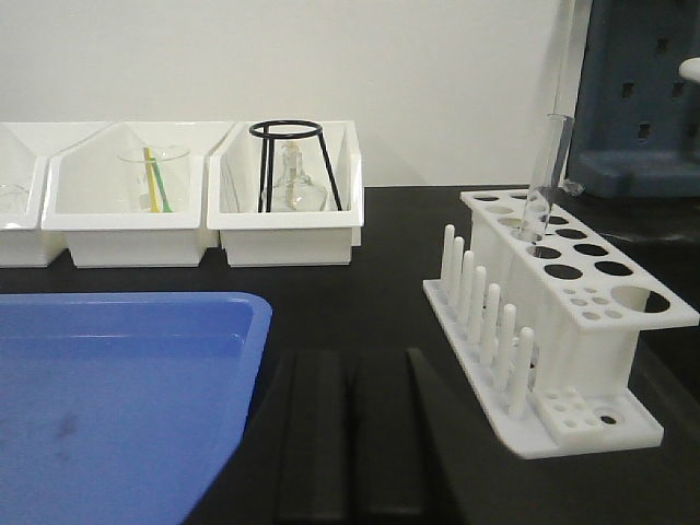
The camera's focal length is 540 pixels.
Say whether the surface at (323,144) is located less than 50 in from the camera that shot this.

yes

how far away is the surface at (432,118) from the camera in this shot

Maybe 78 cm.

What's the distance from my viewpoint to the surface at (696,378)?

Depth: 40 cm.

